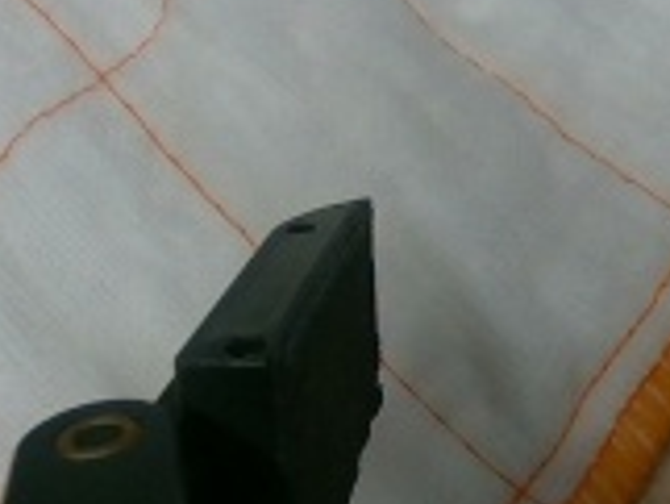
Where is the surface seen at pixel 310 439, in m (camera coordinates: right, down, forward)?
(-0.002, 0.015, 0.075)

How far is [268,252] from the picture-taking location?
86mm

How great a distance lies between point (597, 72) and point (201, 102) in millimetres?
61

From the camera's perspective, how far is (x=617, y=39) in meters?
0.138

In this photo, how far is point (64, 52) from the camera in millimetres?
149

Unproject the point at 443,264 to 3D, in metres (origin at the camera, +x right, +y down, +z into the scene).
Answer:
(0.015, 0.002, 0.126)

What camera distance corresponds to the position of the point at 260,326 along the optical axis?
0.239ft

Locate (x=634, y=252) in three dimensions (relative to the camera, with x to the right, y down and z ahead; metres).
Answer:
(0.042, 0.000, 0.123)

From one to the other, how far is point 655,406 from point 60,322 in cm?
8.0

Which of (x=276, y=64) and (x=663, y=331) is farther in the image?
(x=276, y=64)

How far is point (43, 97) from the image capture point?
0.477ft

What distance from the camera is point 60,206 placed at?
0.451 feet

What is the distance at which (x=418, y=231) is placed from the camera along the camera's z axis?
0.129 metres

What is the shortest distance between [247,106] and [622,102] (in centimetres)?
5.7

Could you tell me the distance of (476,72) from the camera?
0.138 metres

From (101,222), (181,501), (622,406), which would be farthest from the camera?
(101,222)

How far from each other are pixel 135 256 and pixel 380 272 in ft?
0.112

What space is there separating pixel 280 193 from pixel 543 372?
4.5 centimetres

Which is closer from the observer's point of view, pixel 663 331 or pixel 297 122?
pixel 663 331

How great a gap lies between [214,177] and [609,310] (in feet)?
0.196

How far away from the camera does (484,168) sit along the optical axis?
0.431 feet

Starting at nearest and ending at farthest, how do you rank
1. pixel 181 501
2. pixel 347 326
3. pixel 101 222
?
pixel 181 501
pixel 347 326
pixel 101 222

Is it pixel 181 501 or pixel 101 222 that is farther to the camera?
pixel 101 222
